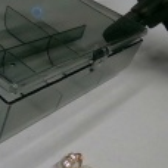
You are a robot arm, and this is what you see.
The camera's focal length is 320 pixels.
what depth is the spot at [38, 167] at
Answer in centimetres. 20.6 cm
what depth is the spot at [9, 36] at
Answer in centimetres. 31.9 cm
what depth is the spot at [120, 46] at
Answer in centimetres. 27.8 cm
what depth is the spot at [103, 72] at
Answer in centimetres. 28.7 cm
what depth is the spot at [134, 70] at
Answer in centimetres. 36.6 cm
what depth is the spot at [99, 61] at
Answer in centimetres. 24.7 cm
